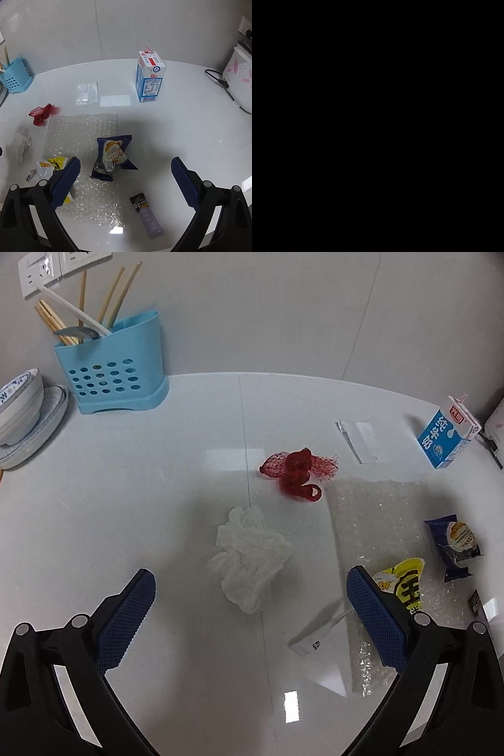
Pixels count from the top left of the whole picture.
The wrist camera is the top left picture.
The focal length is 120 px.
Prompt: So how far away from us is the yellow snack wrapper located at (52, 165) in this picture? Report lengths in millimeters. No need to be exact.
Response: Approximately 191 mm.

Prompt: Looking at this photo, is the milk carton located at (149, 76) or the purple stick packet located at (147, 215) farther from where the picture was taken?
Response: The more distant is the milk carton.

Prompt: does the dark blue snack wrapper located at (113, 155) exceed 440 mm in distance from the camera
Return a boolean.
Response: False

Prompt: So is pixel (68, 44) further from the camera than 470 mm, would you say? Return a boolean.
Response: False

Prompt: Is pixel (76, 189) nearer to the point the photo was taken from than pixel (192, 137)? Return a boolean.
Response: True

Prompt: How far from the dark blue snack wrapper located at (113, 155) is the milk carton located at (149, 76)? Report lengths in millimeters. No need to be exact.
Response: That's roughly 162 mm.

Prompt: please estimate depth for pixel (148, 78)
Report lengths in millimeters. No need to be exact.
Response: 222 mm or so.

Prompt: Does the gap between the lens and pixel (90, 55) exceed 200 mm? Return a boolean.
Response: True

